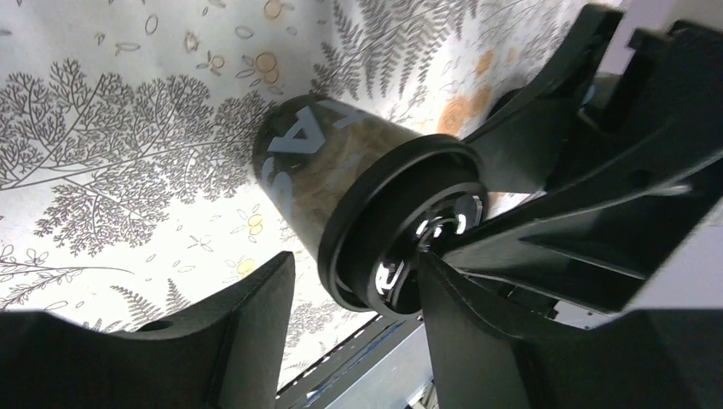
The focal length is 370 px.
[request] hey which is further back, pixel (205, 77) or pixel (21, 97)
(A) pixel (21, 97) (B) pixel (205, 77)
[reply] B
[request] Which is nearer to the camera, would you say: pixel (692, 126) or pixel (280, 204)?
(A) pixel (280, 204) (B) pixel (692, 126)
[reply] B
[request] What's the range from the camera to pixel (300, 69)?
(A) 100 mm (B) 196 mm
[reply] B
[request] Is it the case that pixel (183, 26) lies farther from the camera than pixel (417, 112)?
(A) No (B) Yes
[reply] A
[request] how far is pixel (692, 126) from pixel (417, 112) in real life
(A) 106 mm (B) 189 mm (C) 338 mm
[reply] B
[request] Between pixel (280, 204) and pixel (300, 69), how far is it?
(A) 52 mm (B) 111 mm (C) 76 mm (D) 161 mm
[reply] C
[request] If I drew a straight line from pixel (21, 97) to pixel (205, 77), how long would it be?
(A) 140 mm (B) 65 mm (C) 30 mm (D) 303 mm
[reply] B
